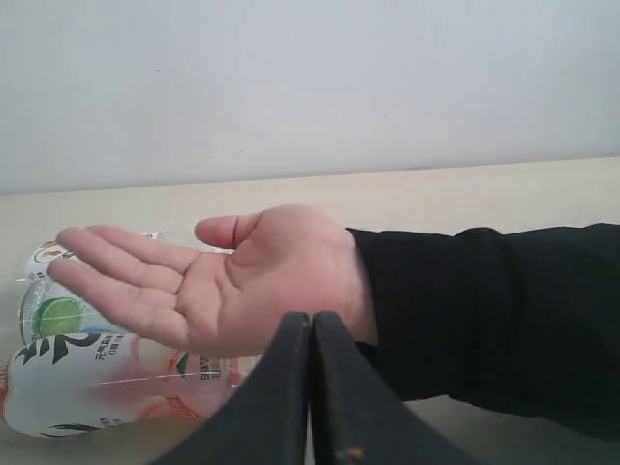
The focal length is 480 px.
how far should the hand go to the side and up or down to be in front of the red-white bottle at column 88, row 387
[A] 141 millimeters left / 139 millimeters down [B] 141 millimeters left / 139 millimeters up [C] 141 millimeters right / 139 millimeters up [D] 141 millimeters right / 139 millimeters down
[A] 141 millimeters left / 139 millimeters down
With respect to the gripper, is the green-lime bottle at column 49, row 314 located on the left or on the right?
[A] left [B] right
[A] left
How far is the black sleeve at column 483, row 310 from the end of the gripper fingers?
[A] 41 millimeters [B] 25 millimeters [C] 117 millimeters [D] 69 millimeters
[C] 117 millimeters
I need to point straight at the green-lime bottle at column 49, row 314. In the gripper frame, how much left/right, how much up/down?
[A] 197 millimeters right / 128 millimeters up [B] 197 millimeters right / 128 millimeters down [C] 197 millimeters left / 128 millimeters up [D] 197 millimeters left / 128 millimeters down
[D] 197 millimeters left / 128 millimeters down
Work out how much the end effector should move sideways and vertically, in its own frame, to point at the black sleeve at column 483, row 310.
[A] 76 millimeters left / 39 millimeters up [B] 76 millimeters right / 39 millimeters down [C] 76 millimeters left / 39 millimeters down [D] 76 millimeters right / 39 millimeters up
[B] 76 millimeters right / 39 millimeters down
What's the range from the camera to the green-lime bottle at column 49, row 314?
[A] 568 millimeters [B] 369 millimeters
[B] 369 millimeters
